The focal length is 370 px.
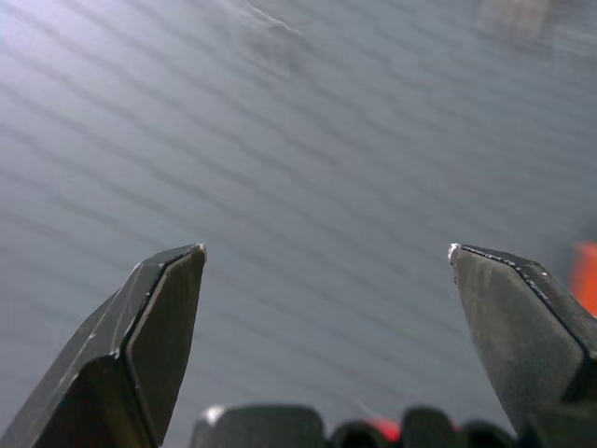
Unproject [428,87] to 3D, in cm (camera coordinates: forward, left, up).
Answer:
(27.3, -9.8, 10.4)

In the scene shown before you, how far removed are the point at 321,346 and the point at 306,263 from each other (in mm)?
57

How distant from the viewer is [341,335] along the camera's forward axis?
0.819 feet

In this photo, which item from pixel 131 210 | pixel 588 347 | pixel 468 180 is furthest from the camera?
pixel 468 180

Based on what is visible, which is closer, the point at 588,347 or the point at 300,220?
the point at 588,347

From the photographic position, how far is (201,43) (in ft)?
0.818

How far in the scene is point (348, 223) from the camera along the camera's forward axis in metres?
0.259

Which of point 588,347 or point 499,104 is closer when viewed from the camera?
point 588,347

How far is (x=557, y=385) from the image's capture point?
2.57 inches

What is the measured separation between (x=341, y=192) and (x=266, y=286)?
3.28 inches

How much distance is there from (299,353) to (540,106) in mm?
265

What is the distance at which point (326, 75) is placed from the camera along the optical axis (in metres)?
0.262

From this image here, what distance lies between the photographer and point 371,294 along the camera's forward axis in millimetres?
258

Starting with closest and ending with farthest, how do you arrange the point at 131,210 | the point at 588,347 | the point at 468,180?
1. the point at 588,347
2. the point at 131,210
3. the point at 468,180

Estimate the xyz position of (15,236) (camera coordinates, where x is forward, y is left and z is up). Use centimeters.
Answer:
(22.5, 17.6, -0.7)

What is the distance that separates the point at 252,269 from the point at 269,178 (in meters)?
0.063

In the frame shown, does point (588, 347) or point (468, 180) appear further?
point (468, 180)

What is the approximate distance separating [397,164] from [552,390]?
8.49 inches

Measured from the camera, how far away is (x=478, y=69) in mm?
279

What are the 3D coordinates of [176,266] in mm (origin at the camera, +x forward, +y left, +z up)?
(84, 28, -9)

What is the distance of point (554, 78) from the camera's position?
288 mm

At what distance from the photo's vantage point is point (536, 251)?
27.8 cm

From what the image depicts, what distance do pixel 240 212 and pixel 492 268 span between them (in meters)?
0.185
